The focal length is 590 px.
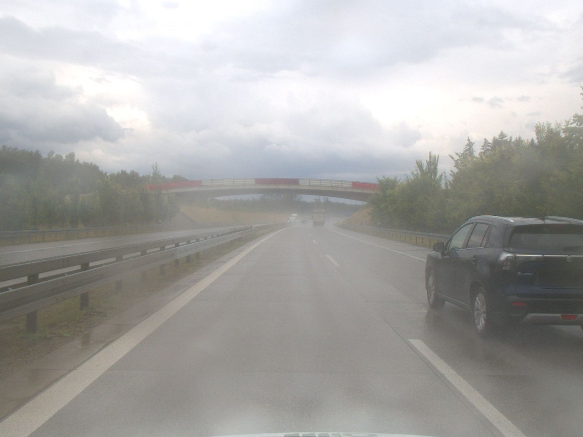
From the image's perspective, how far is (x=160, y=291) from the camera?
12288 millimetres

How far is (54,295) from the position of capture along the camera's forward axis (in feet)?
24.7

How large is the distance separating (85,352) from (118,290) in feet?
20.6

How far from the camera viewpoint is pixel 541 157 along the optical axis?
28.4 metres

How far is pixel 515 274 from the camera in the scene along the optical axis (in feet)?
19.3

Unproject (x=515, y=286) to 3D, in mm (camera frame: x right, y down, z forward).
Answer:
(2278, 655, 5961)

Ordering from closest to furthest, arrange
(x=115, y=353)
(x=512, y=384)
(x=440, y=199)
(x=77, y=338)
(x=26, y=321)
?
(x=512, y=384) → (x=115, y=353) → (x=77, y=338) → (x=26, y=321) → (x=440, y=199)

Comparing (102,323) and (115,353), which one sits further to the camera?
(102,323)

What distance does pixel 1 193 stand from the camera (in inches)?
1553

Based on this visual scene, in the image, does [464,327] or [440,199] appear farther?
[440,199]

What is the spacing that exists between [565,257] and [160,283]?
9917mm

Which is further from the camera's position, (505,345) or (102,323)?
(102,323)

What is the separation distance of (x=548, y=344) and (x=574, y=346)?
0.25 metres

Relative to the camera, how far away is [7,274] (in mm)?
6628

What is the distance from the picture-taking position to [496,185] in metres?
33.0

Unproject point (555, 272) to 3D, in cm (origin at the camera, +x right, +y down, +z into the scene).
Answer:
(262, 52, 581)

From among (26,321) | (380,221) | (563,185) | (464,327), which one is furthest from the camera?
(380,221)

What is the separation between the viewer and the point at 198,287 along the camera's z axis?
13.0 meters

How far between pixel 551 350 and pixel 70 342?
216 inches

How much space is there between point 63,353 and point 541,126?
26472 millimetres

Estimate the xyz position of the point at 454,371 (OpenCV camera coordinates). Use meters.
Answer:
(1.66, 1.49, 5.99)

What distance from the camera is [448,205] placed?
149ft

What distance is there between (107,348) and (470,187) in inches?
1256
